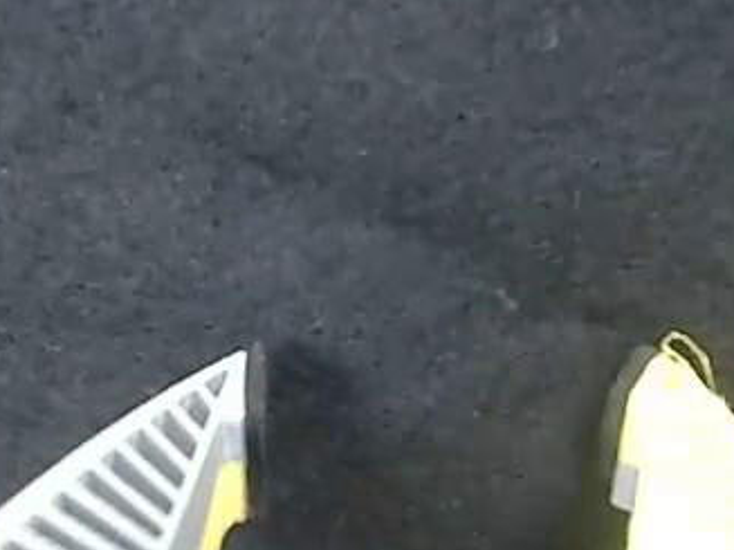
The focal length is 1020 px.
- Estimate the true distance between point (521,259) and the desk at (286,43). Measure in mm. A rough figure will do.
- Approx. 37 mm
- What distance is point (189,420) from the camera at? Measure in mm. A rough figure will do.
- Approx. 110 mm
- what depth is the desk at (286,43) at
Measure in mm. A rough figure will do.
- Approx. 117 mm
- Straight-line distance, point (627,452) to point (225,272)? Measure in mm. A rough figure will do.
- Approx. 50 mm
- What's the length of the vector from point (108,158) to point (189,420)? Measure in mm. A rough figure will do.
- Approx. 35 mm
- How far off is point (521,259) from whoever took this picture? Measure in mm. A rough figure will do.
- Approx. 121 mm
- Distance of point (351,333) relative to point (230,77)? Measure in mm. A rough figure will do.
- Approx. 34 mm
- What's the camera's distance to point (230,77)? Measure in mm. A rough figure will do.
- Approx. 119 mm
